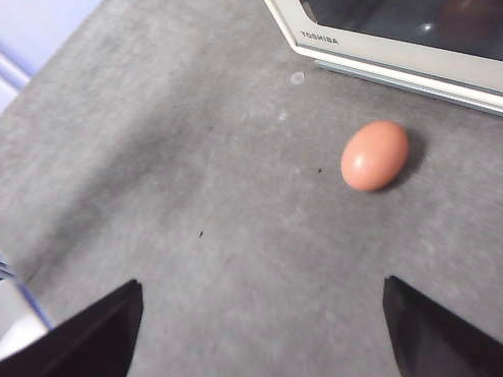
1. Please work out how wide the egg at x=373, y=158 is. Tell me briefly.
I'd estimate 58 mm.
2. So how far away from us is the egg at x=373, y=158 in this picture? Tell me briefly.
Roughly 337 mm from the viewpoint.
